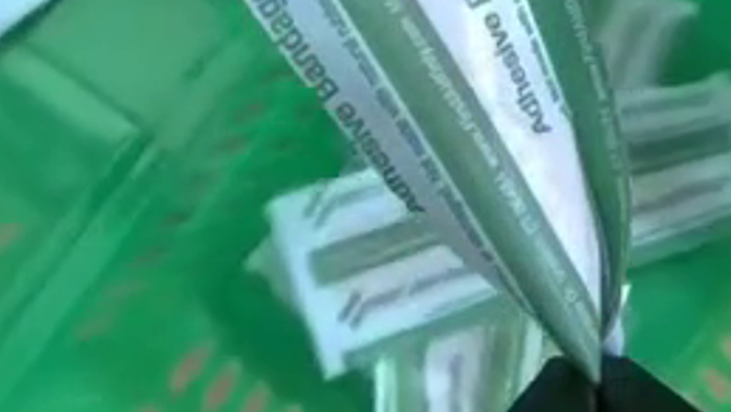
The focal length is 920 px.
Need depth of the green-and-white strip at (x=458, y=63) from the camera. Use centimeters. 10.0 centimeters
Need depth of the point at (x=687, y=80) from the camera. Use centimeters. 17.4 centimeters
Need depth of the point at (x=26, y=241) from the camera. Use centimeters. 18.0 centimeters
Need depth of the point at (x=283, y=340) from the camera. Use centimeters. 18.3 centimeters
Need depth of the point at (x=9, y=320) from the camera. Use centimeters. 13.7 centimeters
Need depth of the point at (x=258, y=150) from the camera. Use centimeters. 15.8 centimeters
